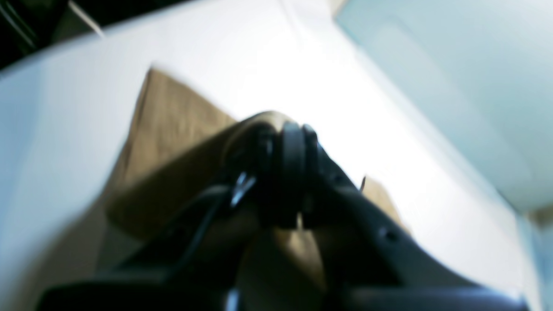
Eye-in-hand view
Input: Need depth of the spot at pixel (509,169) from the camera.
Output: 653 millimetres
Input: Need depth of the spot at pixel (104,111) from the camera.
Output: 290 millimetres
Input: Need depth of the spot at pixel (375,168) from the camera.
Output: 461 millimetres
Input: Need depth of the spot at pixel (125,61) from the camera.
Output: 329 millimetres
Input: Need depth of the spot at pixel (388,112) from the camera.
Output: 590 millimetres
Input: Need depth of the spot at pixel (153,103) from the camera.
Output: 300 millimetres
